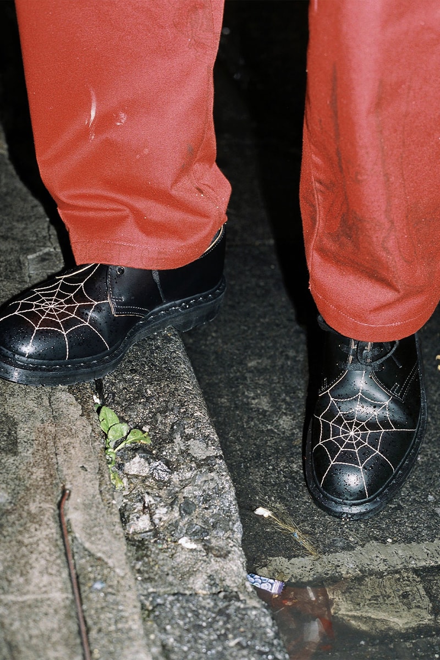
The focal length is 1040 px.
**Question:** Could you tell me how far apart the black leather shoe at (363, 423) and the shoe heel at (199, 312) really are?
**Answer:** 22.3 cm.

**Question:** How far is the plant growing in crack at (117, 436) away from the shoe sole at (386, 491)?
**Answer:** 26.0 cm.

**Question:** Tell me the distance between the spot at pixel (308, 499) and the spot at pixel (282, 388).
**Answer:** 16.3 cm.

**Question:** Using depth, how far is the spot at pixel (420, 172) from the spot at pixel (93, 315)?
**Answer:** 34.4 cm.

**Question:** Does the plant growing in crack at (117, 436) fall at a range of less than 69 cm from the camera?
**Answer:** Nope.

**Question:** depth of the black leather shoe at (363, 423)
**Answer:** 99.3 cm.

**Question:** At what distance from the camera does the shoe heel at (199, 312) appear?
**Answer:** 110.4 cm.

